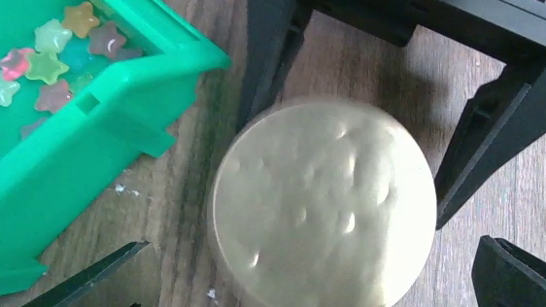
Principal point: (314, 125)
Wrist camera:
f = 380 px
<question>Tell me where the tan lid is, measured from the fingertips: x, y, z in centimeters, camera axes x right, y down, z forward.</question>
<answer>0.2, -0.4, 4.3</answer>
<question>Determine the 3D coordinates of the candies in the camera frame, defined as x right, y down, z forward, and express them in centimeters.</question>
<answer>-15.0, -4.2, 22.1</answer>
